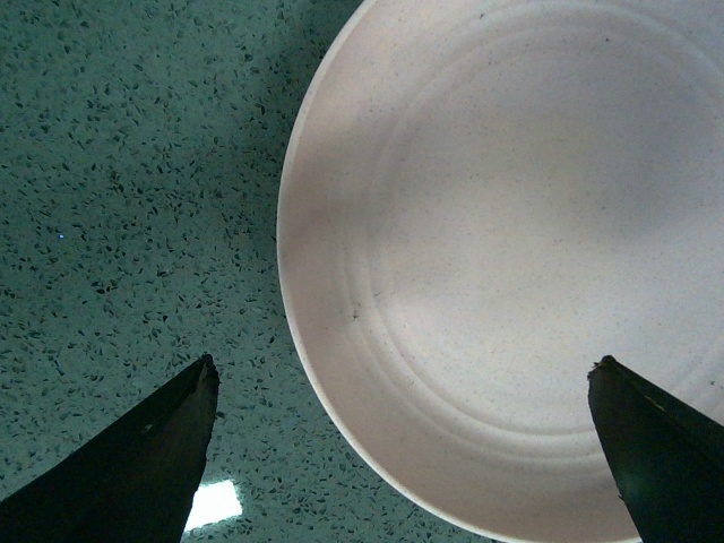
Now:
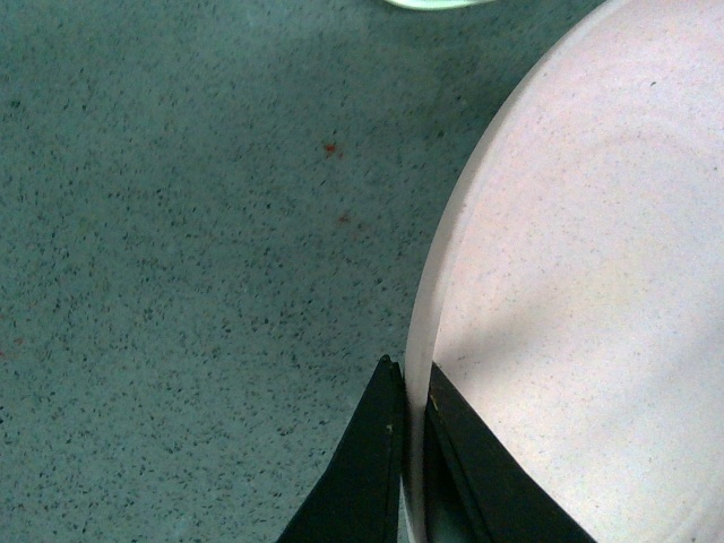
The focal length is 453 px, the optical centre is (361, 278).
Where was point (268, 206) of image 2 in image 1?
out of view
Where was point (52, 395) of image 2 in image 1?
out of view
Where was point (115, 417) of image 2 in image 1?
out of view
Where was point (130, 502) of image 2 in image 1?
out of view
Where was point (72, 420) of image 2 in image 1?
out of view
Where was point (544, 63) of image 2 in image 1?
moved
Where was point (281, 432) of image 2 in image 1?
[95, 285]
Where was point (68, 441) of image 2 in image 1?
out of view
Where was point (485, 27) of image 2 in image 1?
out of view
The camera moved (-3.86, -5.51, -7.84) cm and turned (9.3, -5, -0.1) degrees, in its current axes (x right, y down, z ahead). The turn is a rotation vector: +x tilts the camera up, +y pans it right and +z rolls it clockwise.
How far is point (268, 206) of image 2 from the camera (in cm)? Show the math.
Same point in image 1: out of view, so can't triangulate
Depth by eye ≈ 26.0 cm
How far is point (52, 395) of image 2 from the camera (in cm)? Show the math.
Same point in image 1: out of view, so can't triangulate
Depth by eye ≈ 24.9 cm
